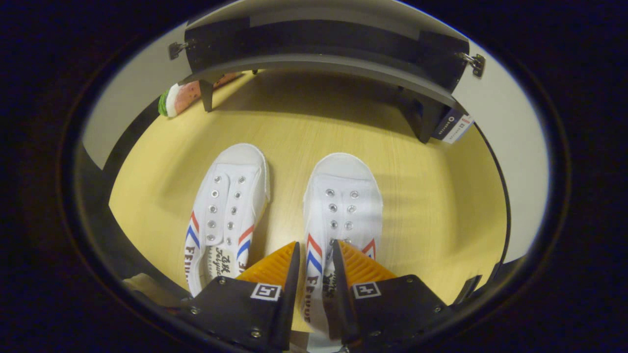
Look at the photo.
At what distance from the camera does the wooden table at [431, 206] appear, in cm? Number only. 18.4
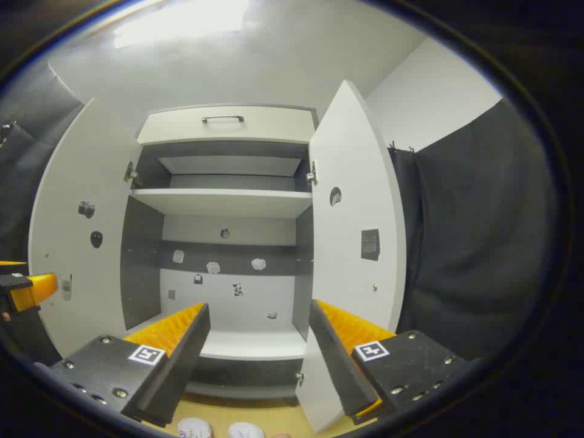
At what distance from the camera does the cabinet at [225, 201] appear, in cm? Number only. 50.2
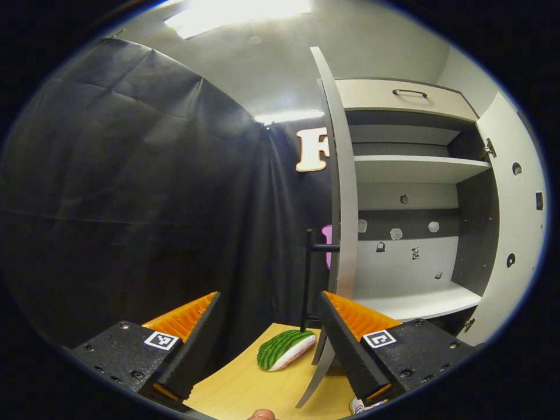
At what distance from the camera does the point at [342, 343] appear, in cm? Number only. 7.1
